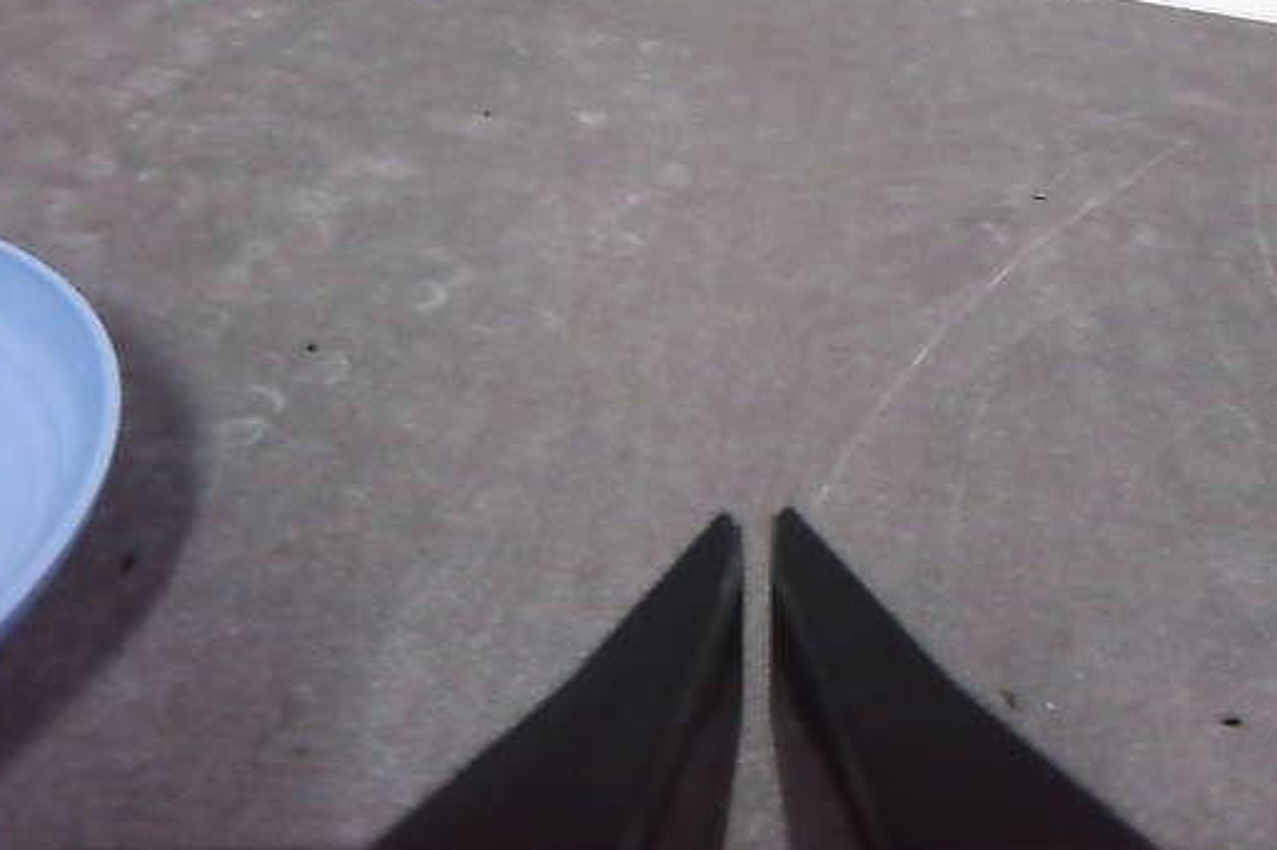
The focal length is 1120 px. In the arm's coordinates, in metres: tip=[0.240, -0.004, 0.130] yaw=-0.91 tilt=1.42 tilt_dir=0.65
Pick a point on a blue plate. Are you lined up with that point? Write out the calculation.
Blue plate: at (8, 447)
Going straight down, the gripper lands: below the picture
Error right in the picture: about -0.163 m
Error up in the picture: about 0.113 m
Picture right, in the arm's axes = (cos(yaw), sin(yaw)) = (cos(-0.91), sin(-0.91)) = (0.614, -0.790)
Picture up, in the arm's axes = (-sin(yaw), cos(yaw)) = (0.790, 0.614)
Move = error right * picture right + error up * picture up = -0.163 * (0.614, -0.790) + 0.113 * (0.790, 0.614) = (-0.011, 0.198) m
Target = tip + move = (0.240, -0.004) + (-0.011, 0.198) = (0.229, 0.194) m
Length of the move = sqrt((-0.011)^2 + 0.198^2) = 0.198 m
Lined up (within 0.02 m)? 0.198 >= 0.02, so no
